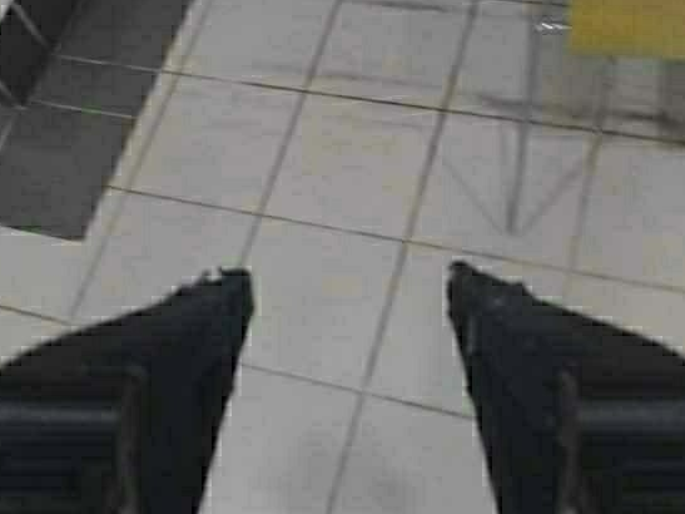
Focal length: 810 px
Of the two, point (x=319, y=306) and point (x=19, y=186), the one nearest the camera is point (x=319, y=306).
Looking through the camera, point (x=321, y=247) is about 4.5 feet away.
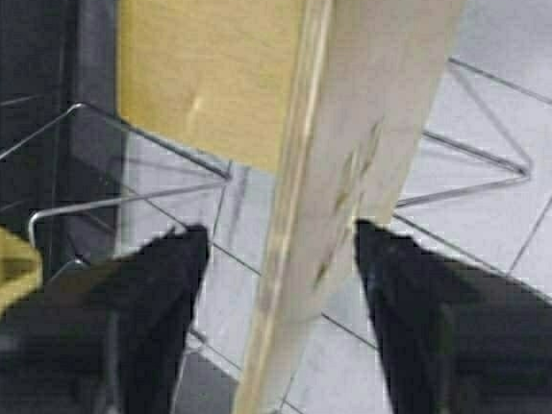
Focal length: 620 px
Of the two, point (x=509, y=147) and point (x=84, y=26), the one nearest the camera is point (x=509, y=147).
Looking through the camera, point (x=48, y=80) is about 4.2 feet away.
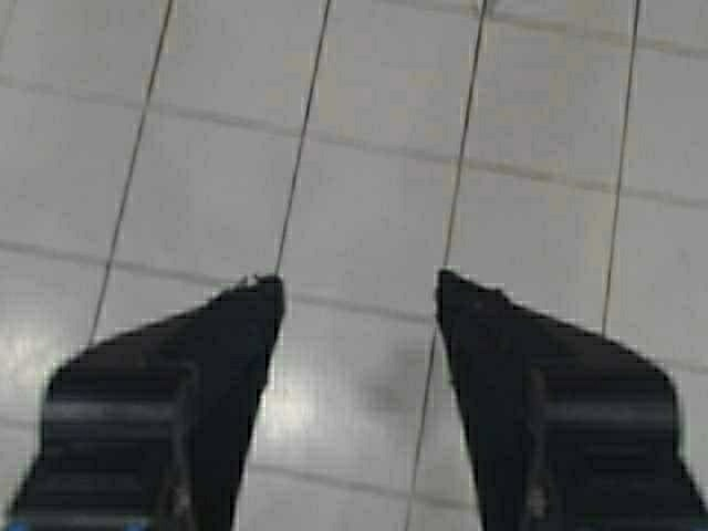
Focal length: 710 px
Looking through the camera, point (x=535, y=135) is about 4.1 feet away.
